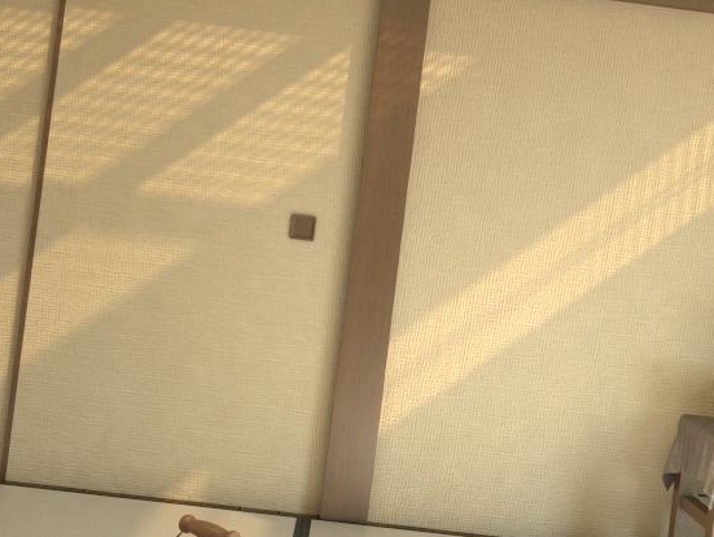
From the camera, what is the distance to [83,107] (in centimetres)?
466

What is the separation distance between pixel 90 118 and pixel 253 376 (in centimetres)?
123

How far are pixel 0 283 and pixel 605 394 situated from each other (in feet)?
8.21

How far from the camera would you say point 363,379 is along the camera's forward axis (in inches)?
182

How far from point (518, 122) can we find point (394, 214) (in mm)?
641

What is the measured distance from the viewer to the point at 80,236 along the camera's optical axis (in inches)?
184

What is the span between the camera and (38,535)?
3.98 meters

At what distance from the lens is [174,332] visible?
469 cm

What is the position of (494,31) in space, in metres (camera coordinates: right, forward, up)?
(0.56, 4.65, 0.97)

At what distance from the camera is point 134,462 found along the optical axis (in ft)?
15.5

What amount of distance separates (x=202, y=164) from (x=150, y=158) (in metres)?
0.21

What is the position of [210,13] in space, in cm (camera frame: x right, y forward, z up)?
(-59, 465, 103)

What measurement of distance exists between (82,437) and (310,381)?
37.1 inches

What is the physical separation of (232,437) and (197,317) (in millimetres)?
508

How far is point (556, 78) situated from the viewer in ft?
15.3

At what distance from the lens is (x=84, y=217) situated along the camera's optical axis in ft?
15.3

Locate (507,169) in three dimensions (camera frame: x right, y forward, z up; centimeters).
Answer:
(61, 467, 41)

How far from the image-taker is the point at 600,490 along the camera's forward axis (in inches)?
185
